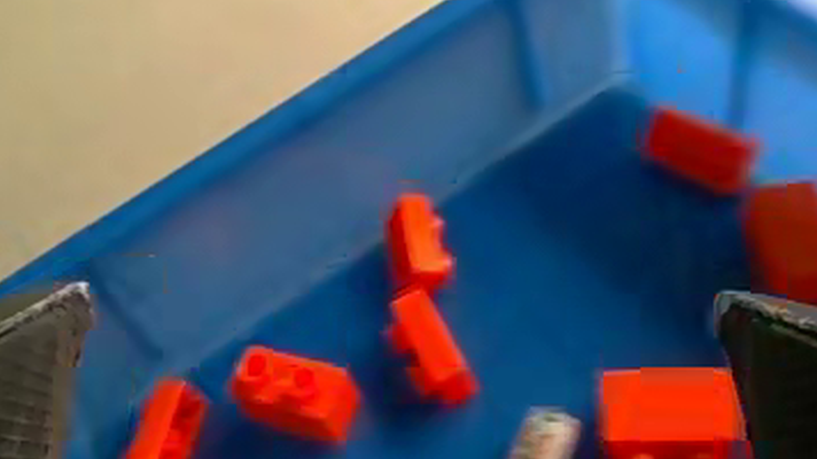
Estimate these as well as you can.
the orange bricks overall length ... 3.4 cm
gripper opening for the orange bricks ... 2.2 cm
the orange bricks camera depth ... 23.7 cm
